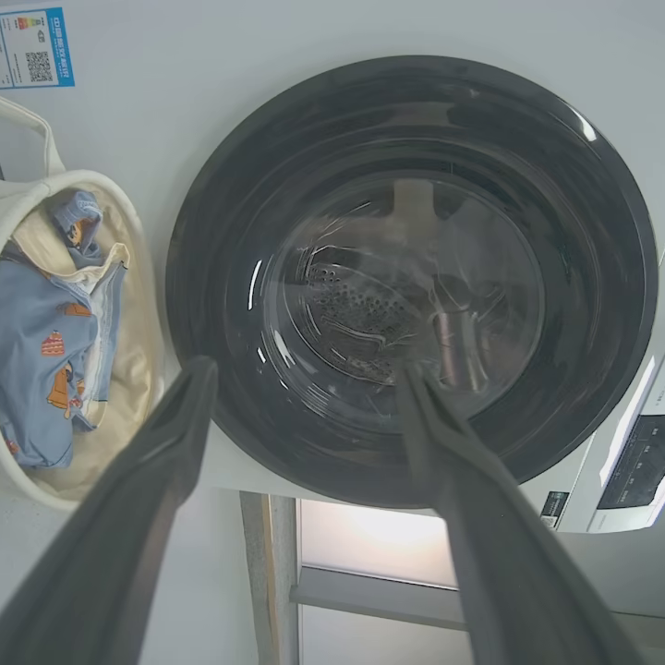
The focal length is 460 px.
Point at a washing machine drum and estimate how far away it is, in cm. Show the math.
Position in the image: (413, 229)
Edge pixels: (172, 333), (649, 223)
Size in the image = sqrt((649 - 172)^2 + (333 - 223)^2) = 490 px
Real size ≈ 47.2 cm
Distance from the camera = focal length * real size / size in the image = 460 * 47.2 / 490 = 44.3 cm
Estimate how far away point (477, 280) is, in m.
0.50
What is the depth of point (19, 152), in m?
0.50
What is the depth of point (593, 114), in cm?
38.6
